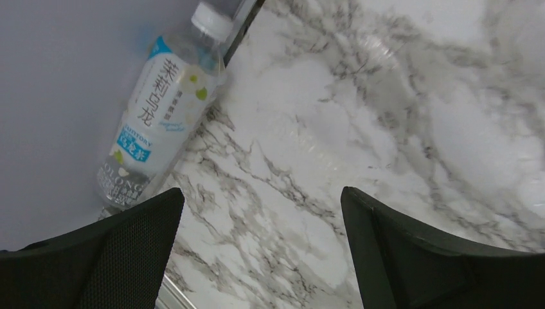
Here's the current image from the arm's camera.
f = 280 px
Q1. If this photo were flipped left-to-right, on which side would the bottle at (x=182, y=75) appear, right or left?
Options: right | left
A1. right

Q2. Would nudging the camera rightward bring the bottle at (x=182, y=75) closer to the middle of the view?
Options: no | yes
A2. no

